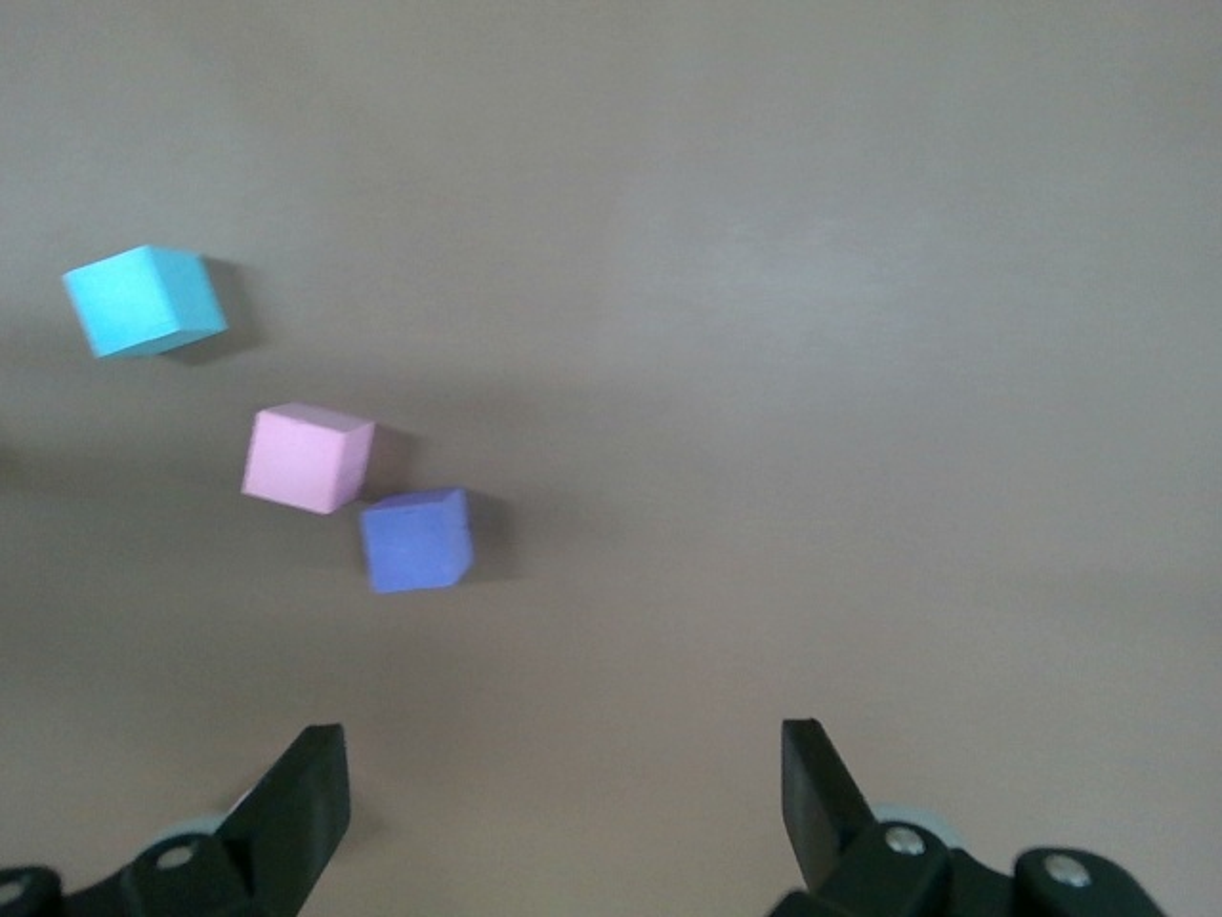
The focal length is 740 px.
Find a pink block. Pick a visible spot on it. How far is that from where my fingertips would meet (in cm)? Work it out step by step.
Where the fingertips would meet: pixel (566, 730), depth ≈ 16.4 cm
Pink block: pixel (308, 457), depth ≈ 50.6 cm
Ahead = object depth − fingertip depth = 50.6 − 16.4 = 34.2 cm
Right of the fingertips ≈ -20.0 cm
Down from the fingertips ≈ -6.3 cm
Total distance = √(ahead² + right² + down²) = √(34.2² + (-20.0)² + (-6.3)²) = 40.1 cm
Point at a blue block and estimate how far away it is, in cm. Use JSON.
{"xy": [146, 300], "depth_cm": 49.0}
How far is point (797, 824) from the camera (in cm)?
13.4
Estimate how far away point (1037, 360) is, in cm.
53.2
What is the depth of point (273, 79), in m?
0.519
